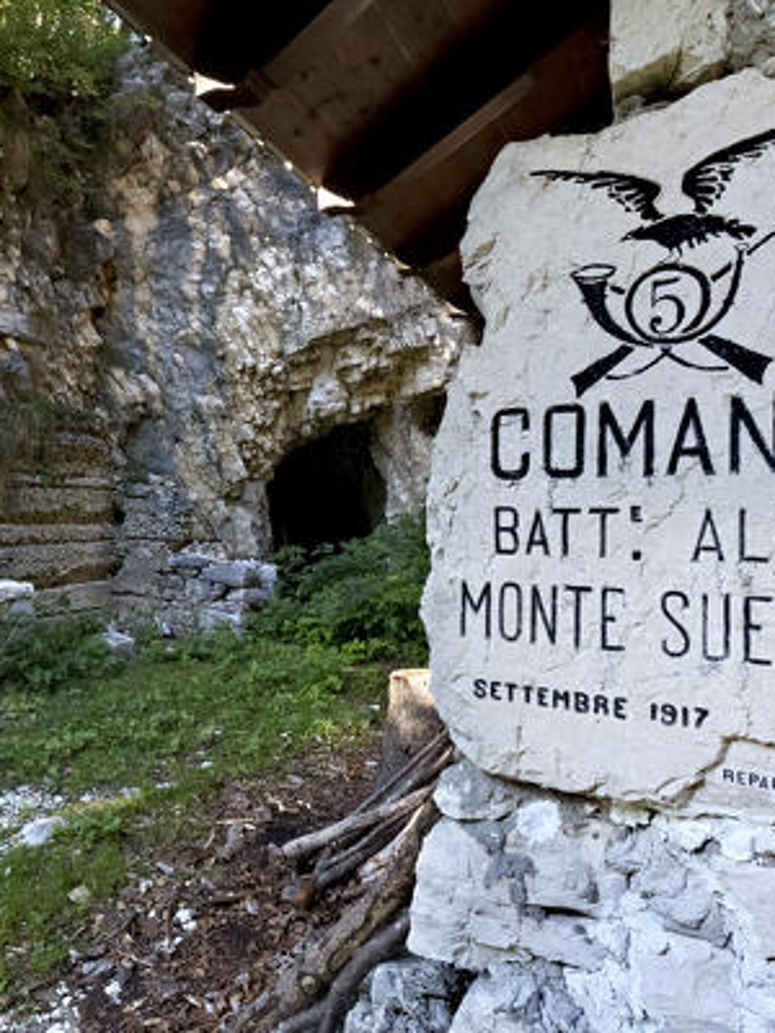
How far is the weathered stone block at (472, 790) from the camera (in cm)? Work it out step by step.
Edge pixels: (441, 773), (514, 810)
Actual size ≈ 20.6 cm
Apparent size = √((514 - 441)² + (810 - 773)²) = 82 px
Focal length ≈ 730 px
Depth = focal length × actual size / apparent size = 730 × 20.6 / 82 = 183.4 cm
